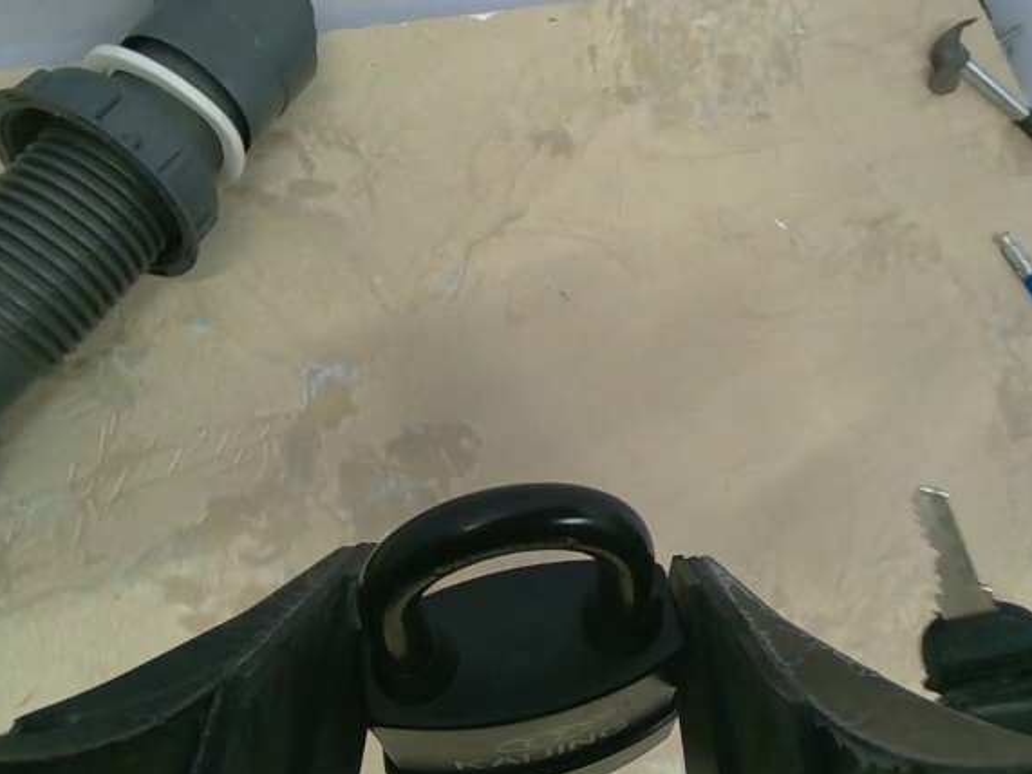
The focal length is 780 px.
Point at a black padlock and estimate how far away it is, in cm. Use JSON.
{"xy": [517, 664], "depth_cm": 11.3}
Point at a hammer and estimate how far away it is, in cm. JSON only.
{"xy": [955, 67], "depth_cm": 51.0}
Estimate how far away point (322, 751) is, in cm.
10.4
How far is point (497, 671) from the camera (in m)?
0.112
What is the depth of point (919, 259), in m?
0.471
